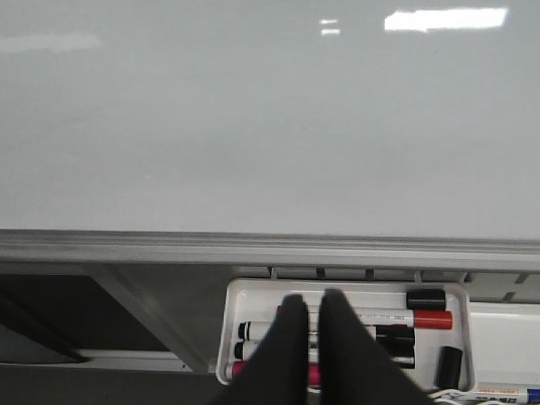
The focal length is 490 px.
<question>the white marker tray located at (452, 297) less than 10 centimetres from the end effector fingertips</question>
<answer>No</answer>
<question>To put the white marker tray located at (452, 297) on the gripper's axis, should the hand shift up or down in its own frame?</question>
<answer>Down</answer>
